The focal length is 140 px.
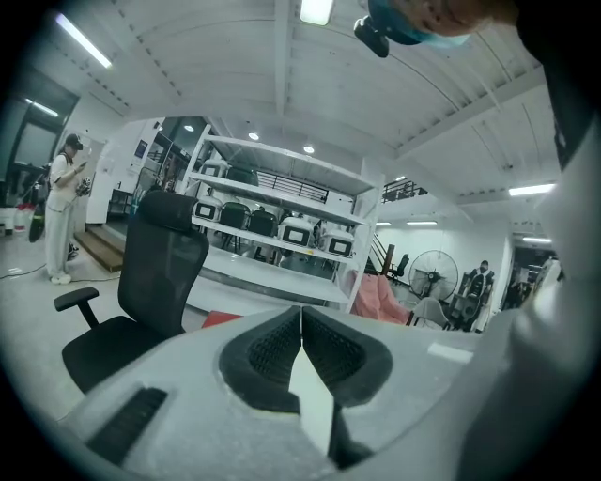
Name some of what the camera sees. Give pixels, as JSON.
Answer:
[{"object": "chair", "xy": [155, 273]}, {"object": "pedestal fan", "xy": [429, 277]}]

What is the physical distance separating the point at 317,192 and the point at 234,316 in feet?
24.86

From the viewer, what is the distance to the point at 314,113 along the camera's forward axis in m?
1.73

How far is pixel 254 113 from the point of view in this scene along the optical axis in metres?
1.69

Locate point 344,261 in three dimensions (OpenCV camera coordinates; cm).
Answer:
(42.7, 23.8, 135.3)

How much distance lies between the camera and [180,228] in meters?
0.52

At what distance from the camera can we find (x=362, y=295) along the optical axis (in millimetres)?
1528

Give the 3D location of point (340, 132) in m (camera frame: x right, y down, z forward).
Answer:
(0.608, -1.607, 1.853)

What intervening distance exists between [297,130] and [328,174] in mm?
1073

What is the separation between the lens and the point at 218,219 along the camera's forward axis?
1.39 meters

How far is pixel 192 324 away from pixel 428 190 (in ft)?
13.41

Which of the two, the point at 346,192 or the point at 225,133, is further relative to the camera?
the point at 225,133

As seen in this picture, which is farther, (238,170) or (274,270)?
(274,270)

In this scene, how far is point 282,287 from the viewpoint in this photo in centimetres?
130.4

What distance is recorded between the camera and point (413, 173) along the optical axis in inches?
79.20

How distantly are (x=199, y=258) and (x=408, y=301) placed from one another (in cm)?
443.3

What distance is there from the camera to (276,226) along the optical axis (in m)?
1.51

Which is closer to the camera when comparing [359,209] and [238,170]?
[238,170]
